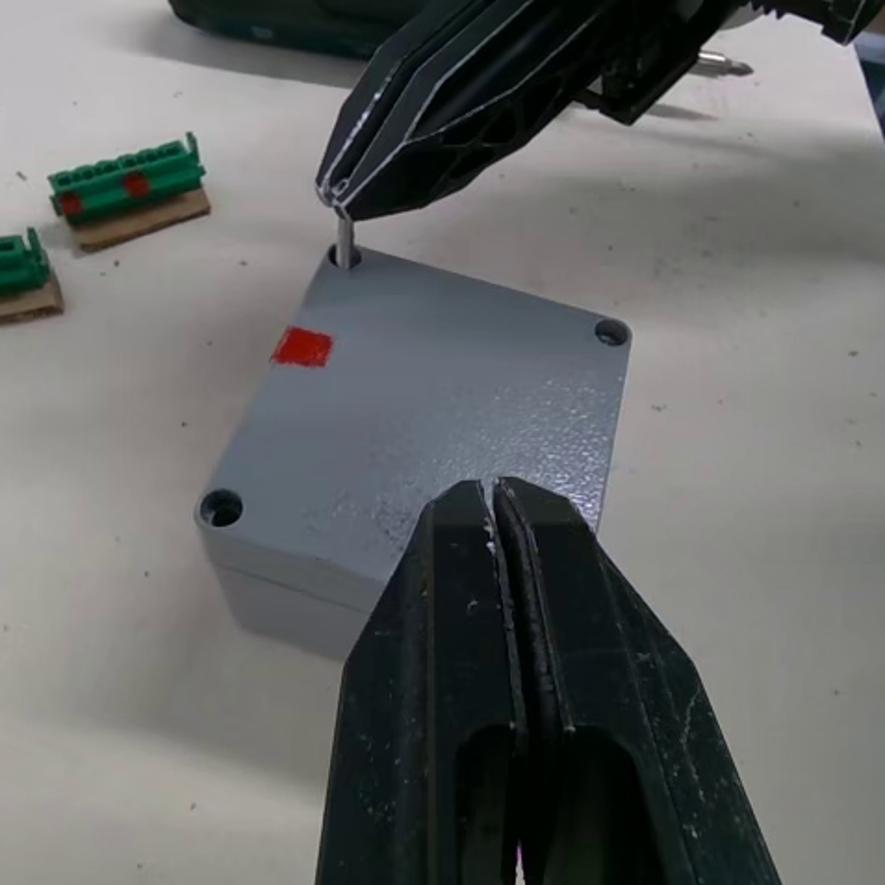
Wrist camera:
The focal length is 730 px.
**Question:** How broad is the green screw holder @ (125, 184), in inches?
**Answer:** 0.6 in

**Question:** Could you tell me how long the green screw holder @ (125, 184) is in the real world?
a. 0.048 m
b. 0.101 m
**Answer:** a

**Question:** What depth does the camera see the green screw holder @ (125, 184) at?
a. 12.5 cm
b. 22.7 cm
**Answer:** b

